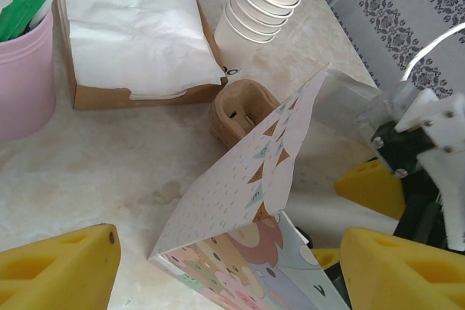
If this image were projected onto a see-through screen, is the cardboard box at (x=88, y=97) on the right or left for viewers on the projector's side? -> left
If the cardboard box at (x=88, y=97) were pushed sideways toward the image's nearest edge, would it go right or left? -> left
